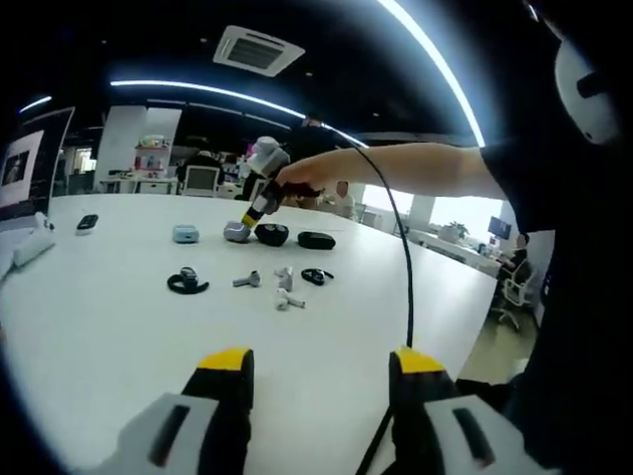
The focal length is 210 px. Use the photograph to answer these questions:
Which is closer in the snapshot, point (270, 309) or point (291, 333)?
point (291, 333)

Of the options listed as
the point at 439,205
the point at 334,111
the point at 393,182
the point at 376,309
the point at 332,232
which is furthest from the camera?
the point at 439,205

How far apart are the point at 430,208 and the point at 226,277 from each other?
4979mm

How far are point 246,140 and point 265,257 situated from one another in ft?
19.974

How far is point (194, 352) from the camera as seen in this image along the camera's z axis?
0.380ft

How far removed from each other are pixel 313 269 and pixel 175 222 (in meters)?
0.360

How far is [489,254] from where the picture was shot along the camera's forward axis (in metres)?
1.830

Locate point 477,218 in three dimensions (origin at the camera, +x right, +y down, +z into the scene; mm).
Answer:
(3321, -457, 3463)

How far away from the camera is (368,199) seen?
5.727 meters

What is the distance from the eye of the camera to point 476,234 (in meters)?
3.467

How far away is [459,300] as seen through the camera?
0.328 meters

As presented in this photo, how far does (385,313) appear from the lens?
0.786ft

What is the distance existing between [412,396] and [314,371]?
0.288 feet

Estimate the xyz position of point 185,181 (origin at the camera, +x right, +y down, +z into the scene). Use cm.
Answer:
(-160.0, -70.9, 216.3)

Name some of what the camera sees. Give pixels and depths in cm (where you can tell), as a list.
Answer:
- light blue case [186, 234]: 31.5 cm
- open grey earbud case [236, 232]: 37.7 cm
- cable [408, 271]
- white table [115, 319]

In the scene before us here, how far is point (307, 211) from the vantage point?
122.5 cm

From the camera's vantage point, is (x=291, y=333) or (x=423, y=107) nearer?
(x=291, y=333)

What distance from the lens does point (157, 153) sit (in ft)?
8.668
